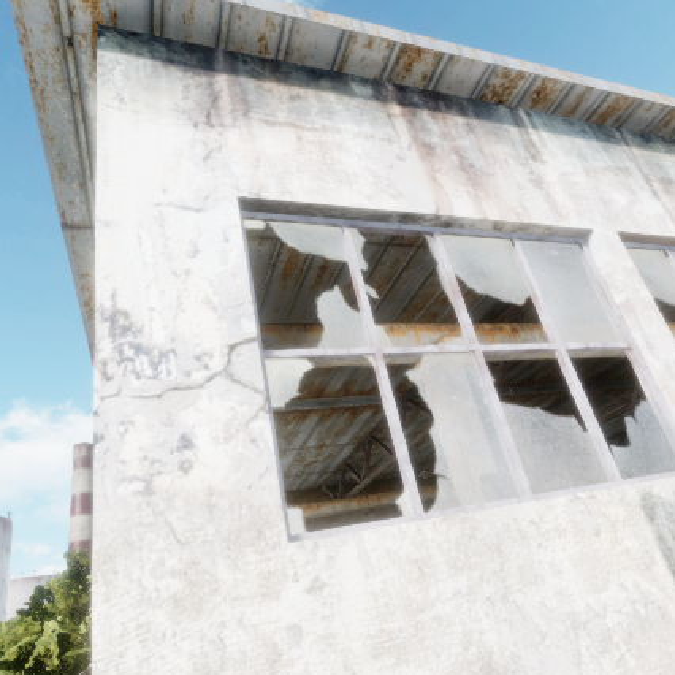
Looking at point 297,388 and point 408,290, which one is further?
point 297,388

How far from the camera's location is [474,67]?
5.63m

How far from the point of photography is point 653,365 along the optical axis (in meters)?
4.71

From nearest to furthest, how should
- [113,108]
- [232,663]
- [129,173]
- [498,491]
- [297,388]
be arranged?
1. [232,663]
2. [129,173]
3. [113,108]
4. [297,388]
5. [498,491]

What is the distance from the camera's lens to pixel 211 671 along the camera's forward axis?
7.90ft

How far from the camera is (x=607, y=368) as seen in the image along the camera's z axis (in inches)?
632

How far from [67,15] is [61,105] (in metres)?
0.92

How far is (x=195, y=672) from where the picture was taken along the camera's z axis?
93.9 inches

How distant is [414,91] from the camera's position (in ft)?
18.6

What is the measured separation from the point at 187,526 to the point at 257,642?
0.70 metres

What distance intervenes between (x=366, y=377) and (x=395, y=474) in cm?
1133

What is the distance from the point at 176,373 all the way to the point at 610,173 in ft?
18.5

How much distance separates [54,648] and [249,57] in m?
23.4

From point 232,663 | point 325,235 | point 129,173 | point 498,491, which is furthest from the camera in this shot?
point 498,491

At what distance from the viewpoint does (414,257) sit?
8.58 metres

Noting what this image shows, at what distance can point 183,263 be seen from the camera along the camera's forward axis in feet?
11.8

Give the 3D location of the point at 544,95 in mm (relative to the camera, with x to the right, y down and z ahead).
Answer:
(2465, -2861, 6130)

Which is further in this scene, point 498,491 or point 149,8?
point 498,491

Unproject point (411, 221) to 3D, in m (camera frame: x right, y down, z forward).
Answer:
(0.68, -1.06, 4.72)

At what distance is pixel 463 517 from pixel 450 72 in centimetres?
472

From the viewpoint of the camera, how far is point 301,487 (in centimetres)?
2128

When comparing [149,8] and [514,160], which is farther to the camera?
[514,160]

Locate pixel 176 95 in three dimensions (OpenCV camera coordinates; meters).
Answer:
(-1.35, -2.03, 4.46)
